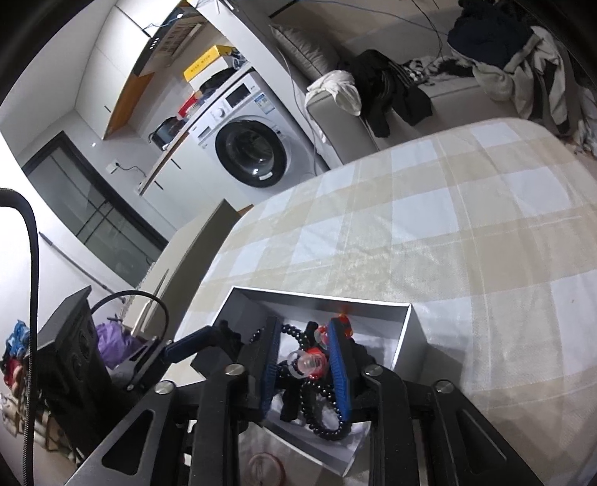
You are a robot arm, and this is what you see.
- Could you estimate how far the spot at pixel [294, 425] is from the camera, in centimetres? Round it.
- 16 centimetres
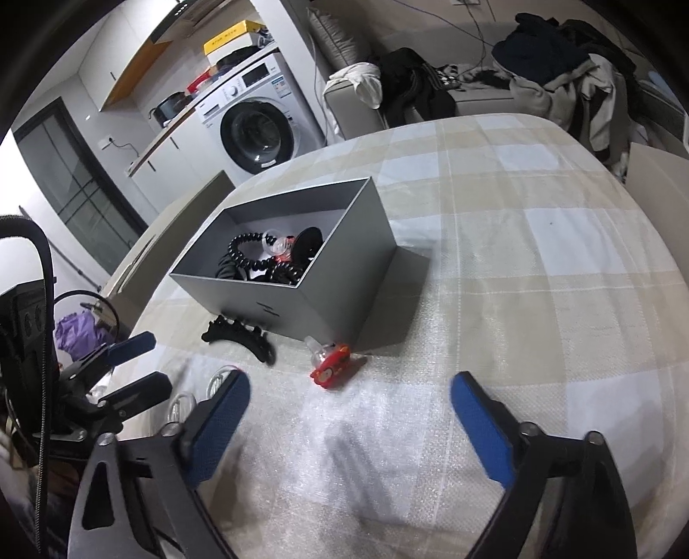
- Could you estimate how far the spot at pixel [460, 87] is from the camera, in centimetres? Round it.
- 81 centimetres
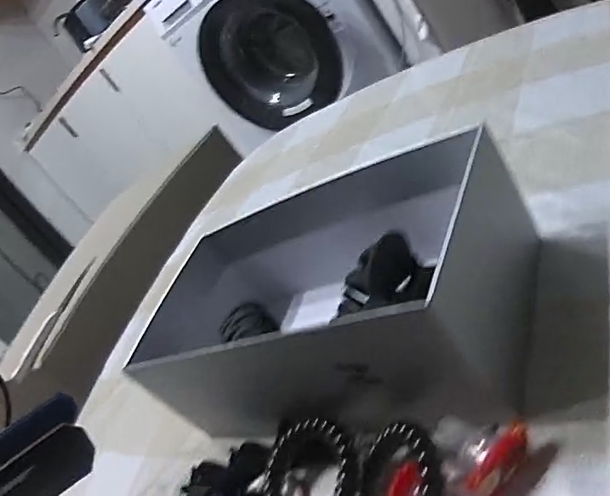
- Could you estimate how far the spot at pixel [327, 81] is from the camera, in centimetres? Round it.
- 141 centimetres
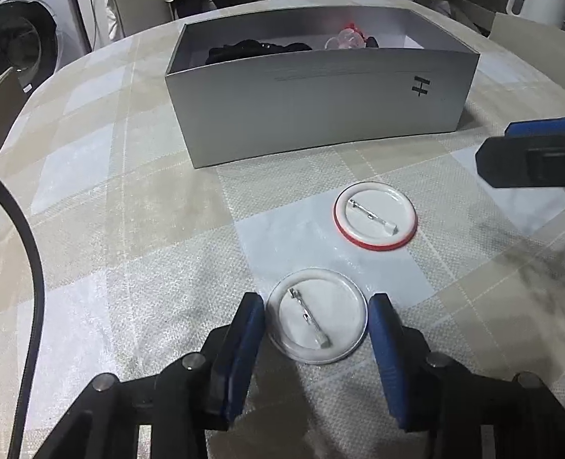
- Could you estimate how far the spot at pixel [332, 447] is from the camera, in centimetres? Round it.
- 9 centimetres
